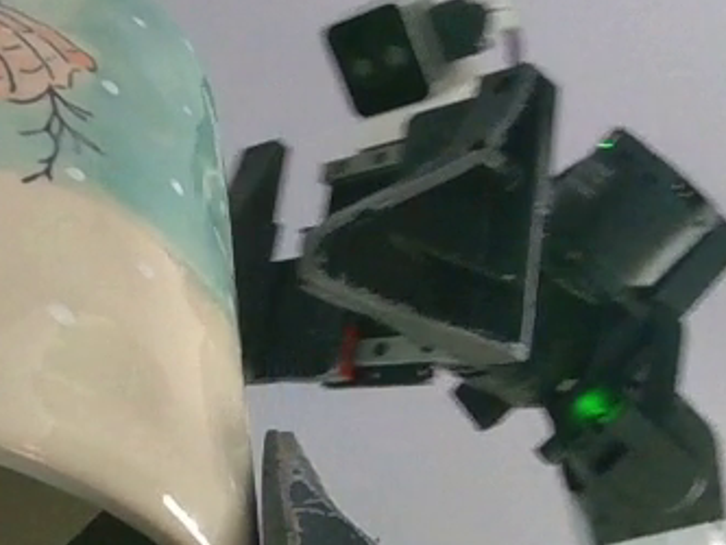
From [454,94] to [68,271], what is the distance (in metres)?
0.29

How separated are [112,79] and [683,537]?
35.6 cm

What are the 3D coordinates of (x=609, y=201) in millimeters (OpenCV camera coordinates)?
(94, -27, 383)

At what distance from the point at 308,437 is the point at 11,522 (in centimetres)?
64.0

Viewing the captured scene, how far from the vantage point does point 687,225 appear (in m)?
0.39

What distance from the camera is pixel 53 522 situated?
144 millimetres

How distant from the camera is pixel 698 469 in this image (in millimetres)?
406

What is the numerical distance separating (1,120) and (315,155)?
1.961 ft

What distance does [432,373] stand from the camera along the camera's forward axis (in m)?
0.33

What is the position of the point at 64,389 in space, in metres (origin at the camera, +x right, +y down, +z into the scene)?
(-0.030, 0.011, 0.089)

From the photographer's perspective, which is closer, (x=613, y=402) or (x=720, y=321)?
(x=613, y=402)

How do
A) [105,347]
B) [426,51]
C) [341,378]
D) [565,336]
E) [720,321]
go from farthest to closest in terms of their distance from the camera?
[720,321]
[565,336]
[426,51]
[341,378]
[105,347]

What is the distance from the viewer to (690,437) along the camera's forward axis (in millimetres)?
408

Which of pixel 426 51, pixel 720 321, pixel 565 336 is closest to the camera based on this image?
pixel 426 51

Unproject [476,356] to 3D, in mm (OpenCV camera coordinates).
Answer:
(33, 26, 285)

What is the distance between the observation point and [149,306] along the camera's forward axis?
4.22 inches

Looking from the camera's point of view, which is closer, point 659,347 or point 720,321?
point 659,347

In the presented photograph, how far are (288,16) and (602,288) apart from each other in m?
0.39

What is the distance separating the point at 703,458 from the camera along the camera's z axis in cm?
40.7

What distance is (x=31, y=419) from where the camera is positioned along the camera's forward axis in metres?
0.08

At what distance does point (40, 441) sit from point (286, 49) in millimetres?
637

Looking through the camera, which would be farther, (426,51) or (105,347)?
(426,51)

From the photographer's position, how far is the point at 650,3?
0.71m
